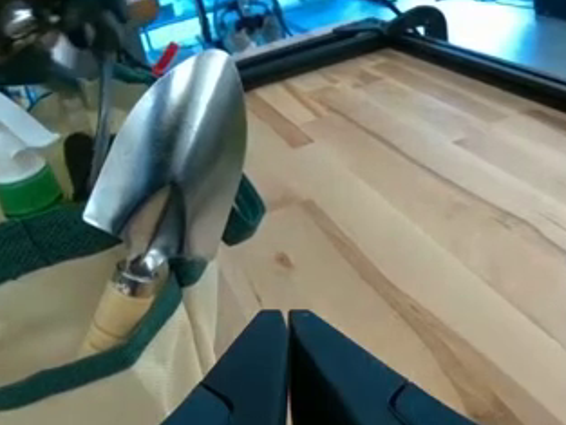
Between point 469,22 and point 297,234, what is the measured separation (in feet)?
12.104

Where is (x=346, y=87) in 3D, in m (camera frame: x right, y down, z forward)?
(0.068, -0.137, 0.666)

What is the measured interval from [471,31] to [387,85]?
324.7 cm

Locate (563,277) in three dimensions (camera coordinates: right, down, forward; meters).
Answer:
(0.155, 0.037, 0.337)

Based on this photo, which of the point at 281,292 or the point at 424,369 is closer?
the point at 424,369

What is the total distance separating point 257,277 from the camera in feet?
1.278

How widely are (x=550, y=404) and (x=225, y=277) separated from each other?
21.0 centimetres

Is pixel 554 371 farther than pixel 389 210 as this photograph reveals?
No

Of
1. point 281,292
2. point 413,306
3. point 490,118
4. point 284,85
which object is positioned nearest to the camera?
point 413,306

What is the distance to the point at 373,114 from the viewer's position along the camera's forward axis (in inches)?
23.22

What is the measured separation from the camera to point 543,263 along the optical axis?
1.148 ft

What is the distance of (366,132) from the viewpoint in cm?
55.5

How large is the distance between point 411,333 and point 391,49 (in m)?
0.517

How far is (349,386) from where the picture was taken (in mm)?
75

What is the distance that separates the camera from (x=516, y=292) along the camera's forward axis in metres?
0.334

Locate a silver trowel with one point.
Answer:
(179, 134)

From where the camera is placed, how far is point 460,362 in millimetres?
296

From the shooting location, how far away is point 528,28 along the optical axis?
345.9 centimetres
